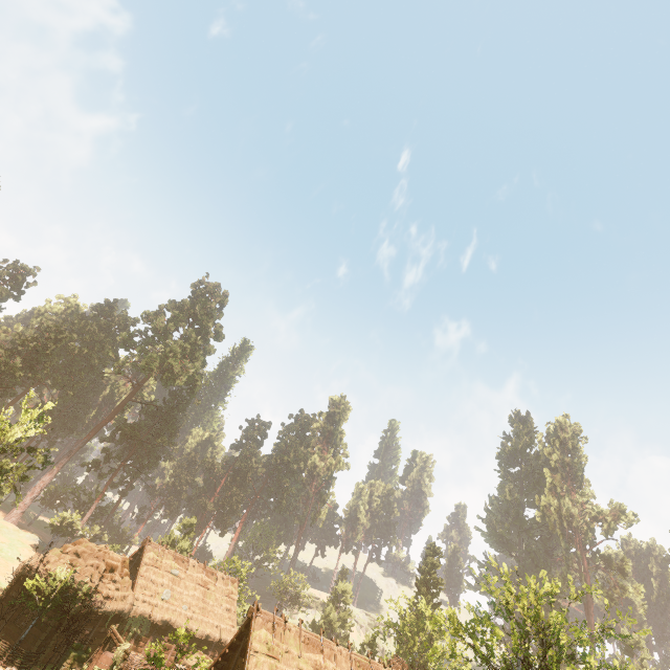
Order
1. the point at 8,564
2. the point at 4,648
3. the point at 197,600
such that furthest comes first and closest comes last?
the point at 8,564, the point at 197,600, the point at 4,648

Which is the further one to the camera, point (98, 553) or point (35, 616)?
point (98, 553)

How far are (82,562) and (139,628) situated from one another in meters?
8.69

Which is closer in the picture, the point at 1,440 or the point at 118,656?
the point at 118,656

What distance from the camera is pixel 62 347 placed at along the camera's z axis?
60875 millimetres

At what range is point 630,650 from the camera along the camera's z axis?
53938mm

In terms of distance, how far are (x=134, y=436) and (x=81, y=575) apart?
1455 inches

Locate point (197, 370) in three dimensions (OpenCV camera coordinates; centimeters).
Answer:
(-2751, 701, 6694)

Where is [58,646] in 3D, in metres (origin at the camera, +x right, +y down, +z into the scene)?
(-19.41, 21.83, 23.48)

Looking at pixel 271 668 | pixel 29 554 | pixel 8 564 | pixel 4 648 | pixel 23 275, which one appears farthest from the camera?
pixel 23 275

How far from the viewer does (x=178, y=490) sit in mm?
70938

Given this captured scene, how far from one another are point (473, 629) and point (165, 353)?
60.5 metres

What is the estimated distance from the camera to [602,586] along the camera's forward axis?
64812 mm

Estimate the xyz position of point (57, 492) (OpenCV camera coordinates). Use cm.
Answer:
(-5066, 2872, 6106)

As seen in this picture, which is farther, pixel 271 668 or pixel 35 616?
pixel 35 616

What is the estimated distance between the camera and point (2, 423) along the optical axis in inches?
1162

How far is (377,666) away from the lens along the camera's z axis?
22875 mm

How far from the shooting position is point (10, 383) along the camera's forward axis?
52469 millimetres

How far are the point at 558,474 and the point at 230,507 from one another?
242 ft

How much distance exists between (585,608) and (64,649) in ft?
279

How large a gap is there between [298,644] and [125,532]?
194 feet

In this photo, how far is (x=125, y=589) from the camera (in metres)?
28.2

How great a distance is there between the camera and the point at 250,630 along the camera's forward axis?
20203mm
